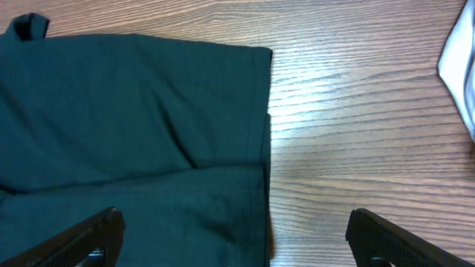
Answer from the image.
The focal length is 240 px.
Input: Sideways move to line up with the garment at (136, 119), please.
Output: For the garment at (136, 119): 0.141 m left.
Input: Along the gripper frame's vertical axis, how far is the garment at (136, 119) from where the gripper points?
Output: The gripper's vertical error to the garment at (136, 119), expressed in its own frame, is 0.052 m down.
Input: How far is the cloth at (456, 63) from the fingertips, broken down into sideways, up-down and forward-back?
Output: Should be 0.221 m right, 0.035 m up and 0.178 m forward.
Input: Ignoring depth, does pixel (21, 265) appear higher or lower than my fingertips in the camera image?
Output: Pixel (21, 265) is lower in the camera image.
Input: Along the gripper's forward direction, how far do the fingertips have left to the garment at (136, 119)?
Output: Approx. 0.241 m.
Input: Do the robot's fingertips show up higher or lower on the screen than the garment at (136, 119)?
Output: The robot's fingertips are lower in the 2D image.
